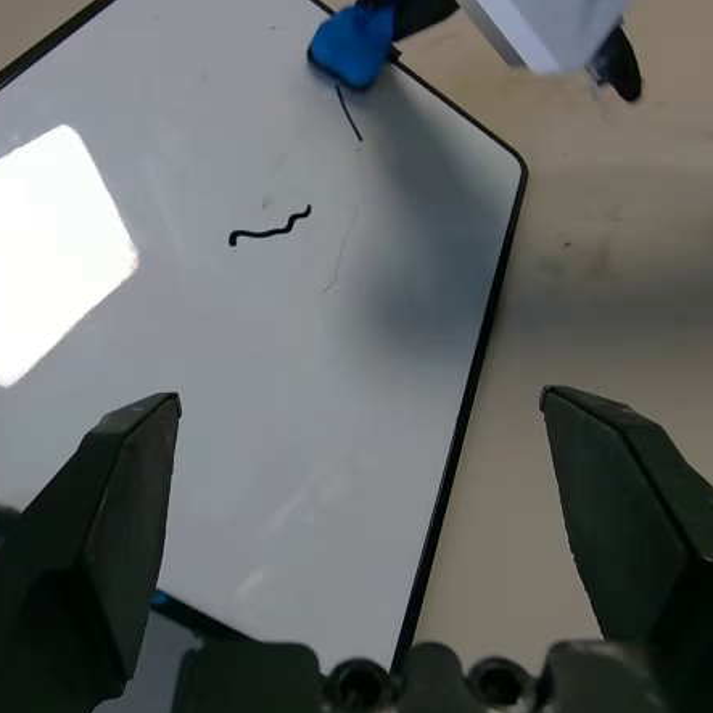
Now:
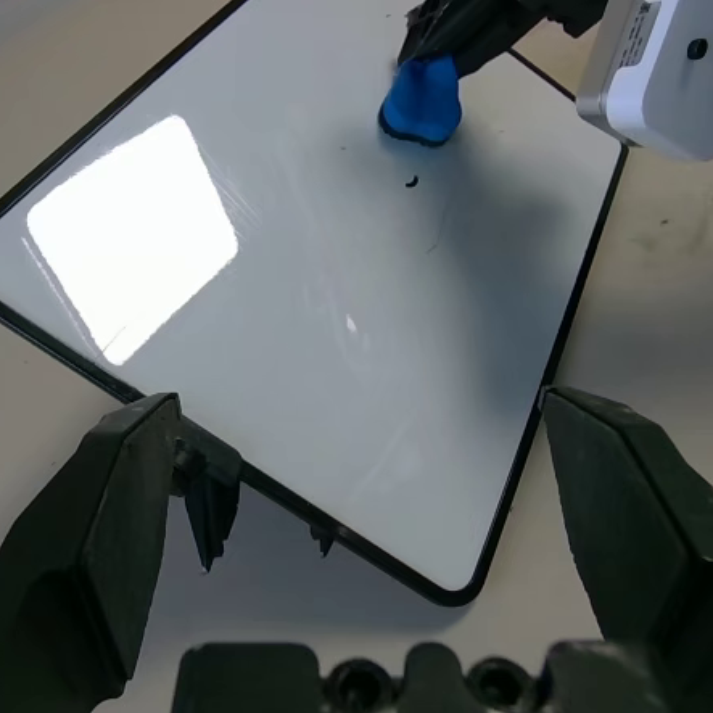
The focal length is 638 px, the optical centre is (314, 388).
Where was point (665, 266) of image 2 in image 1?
[574, 293]
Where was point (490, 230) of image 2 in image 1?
[405, 257]
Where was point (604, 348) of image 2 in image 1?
[517, 375]
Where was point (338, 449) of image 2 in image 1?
[248, 487]
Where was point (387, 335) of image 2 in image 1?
[299, 365]
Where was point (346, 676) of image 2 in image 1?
on the gripper
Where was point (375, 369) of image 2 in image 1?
[287, 401]
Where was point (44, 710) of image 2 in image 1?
on the gripper
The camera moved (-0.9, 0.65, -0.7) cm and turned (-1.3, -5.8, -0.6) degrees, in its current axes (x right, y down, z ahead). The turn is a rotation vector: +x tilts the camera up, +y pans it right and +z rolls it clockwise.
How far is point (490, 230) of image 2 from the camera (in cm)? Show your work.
Same point in image 1: (405, 257)
Lens distortion: small
Corrected for the turn = (405, 257) rotated by (1.3, 5.8, 0.6) degrees = (474, 240)
Shift in x = 474 - 490 = -16 px
Pixels from centre = 474 - 314 = 160 px
Depth = (focal length × move right - pixels from centre × move ahead) / shift = (638 × (-0.9) - 160 × (-0.7)) / (-16) = (-574.2 - (-112)) / (-16) = -462.2 / (-16) = 28.9 cm
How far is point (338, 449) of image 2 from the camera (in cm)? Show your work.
Same point in image 1: (248, 487)
Lens distortion: small
Corrected for the turn = (248, 487) rotated by (1.3, 5.8, 0.6) degrees = (312, 471)
Shift in x = 312 - 338 = -26 px
Pixels from centre = 312 - 314 = -2 px
Depth = (focal length × move right - pixels from centre × move ahead) / shift = (638 × (-0.9) - (-2) × (-0.7)) / (-26) = (-574.2 - 1.4) / (-26) = -575.6 / (-26) = 22.1 cm
